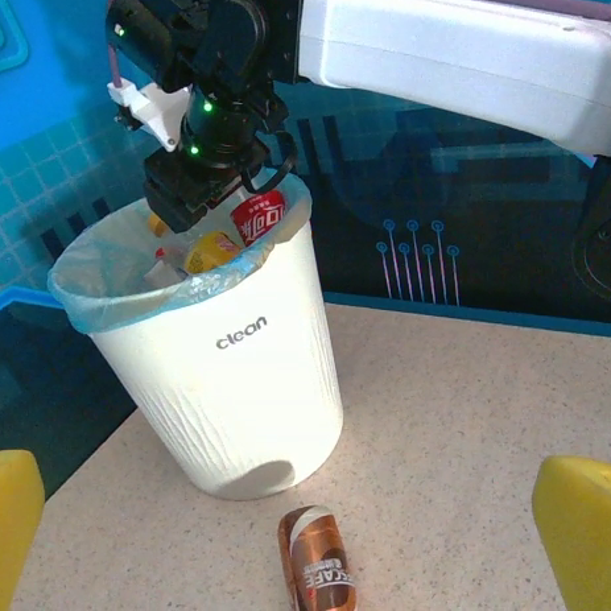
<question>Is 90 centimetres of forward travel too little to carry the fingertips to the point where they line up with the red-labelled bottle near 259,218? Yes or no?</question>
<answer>no</answer>
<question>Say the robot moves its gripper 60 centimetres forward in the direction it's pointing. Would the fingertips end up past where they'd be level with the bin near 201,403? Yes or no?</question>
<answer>yes</answer>
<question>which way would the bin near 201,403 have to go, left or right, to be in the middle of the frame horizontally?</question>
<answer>right</answer>
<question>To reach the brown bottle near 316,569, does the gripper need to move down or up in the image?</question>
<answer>down</answer>
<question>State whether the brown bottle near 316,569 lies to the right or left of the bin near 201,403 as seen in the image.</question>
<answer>right</answer>
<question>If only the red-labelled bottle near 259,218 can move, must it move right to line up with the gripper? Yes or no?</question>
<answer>yes</answer>
